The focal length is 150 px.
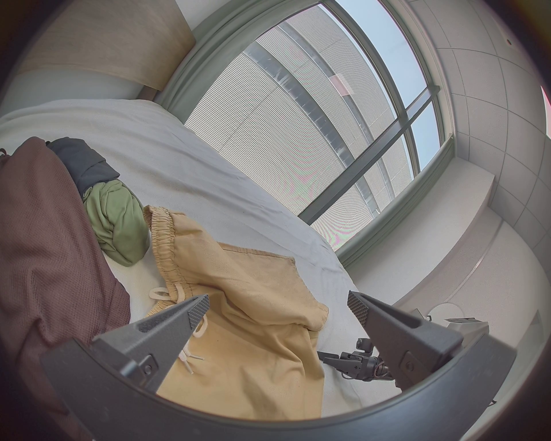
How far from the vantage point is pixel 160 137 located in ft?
1.39

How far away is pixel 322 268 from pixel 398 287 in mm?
1530

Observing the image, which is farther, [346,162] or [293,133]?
[346,162]

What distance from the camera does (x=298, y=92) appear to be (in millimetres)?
917

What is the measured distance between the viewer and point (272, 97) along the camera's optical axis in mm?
905

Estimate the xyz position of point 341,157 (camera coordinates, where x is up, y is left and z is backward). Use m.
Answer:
(0.621, -0.648, -1.311)

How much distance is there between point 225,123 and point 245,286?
1.14 metres

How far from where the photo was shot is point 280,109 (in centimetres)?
97.1

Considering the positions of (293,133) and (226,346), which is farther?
(293,133)

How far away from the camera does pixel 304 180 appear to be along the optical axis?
4.478 feet

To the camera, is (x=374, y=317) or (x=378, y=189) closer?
(x=374, y=317)

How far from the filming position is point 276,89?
2.875ft

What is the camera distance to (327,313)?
38.9 centimetres

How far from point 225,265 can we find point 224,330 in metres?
0.10

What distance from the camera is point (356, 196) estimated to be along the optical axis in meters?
1.49

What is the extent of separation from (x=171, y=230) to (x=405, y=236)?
240.6cm

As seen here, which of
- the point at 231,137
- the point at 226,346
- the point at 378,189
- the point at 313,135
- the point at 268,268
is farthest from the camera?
the point at 378,189

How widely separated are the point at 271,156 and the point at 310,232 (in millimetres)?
718

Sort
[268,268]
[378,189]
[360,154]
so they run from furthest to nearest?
[378,189]
[360,154]
[268,268]

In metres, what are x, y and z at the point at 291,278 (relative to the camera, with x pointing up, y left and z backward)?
(-0.178, -0.049, -0.441)

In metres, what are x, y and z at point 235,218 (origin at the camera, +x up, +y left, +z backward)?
(0.006, 0.124, -0.454)

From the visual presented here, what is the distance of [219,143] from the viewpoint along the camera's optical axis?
100.0cm

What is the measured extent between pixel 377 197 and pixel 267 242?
168.6 centimetres
